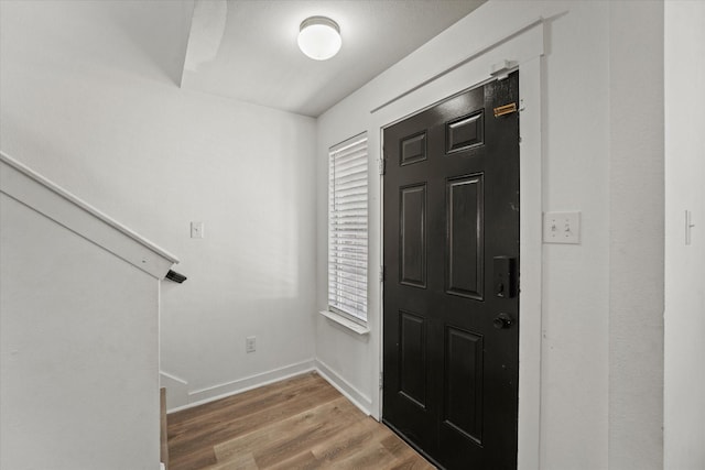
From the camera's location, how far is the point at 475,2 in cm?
140

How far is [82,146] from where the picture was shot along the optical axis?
6.40 ft

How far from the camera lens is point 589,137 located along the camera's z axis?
1.08 m

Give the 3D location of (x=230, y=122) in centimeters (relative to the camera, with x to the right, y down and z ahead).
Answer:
(-96, -89, 243)

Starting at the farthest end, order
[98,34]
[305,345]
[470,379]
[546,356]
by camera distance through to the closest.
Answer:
[305,345] > [98,34] > [470,379] > [546,356]

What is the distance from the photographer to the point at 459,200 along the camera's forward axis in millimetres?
1521

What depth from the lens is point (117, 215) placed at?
204 cm

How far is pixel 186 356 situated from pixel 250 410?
61 centimetres

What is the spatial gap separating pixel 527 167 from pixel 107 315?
68.9 inches

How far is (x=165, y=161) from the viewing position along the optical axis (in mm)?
2188

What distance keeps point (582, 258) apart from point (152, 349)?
1675 mm

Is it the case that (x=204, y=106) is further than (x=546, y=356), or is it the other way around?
(x=204, y=106)

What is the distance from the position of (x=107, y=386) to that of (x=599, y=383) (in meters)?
1.80

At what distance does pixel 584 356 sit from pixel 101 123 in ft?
9.36

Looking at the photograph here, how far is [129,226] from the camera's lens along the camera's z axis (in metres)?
2.08

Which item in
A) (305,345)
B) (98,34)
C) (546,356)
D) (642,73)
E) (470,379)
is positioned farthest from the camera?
(305,345)

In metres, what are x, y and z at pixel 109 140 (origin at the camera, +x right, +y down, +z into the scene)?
(-1.59, -0.62, 2.02)

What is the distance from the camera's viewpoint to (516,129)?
1.28m

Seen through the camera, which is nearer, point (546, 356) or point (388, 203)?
point (546, 356)

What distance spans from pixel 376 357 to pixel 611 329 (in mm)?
1396

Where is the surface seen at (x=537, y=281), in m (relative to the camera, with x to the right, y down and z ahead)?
(0.73, 0.18, 1.22)

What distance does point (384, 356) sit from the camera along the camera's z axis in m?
2.05

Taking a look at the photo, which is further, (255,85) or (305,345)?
(305,345)
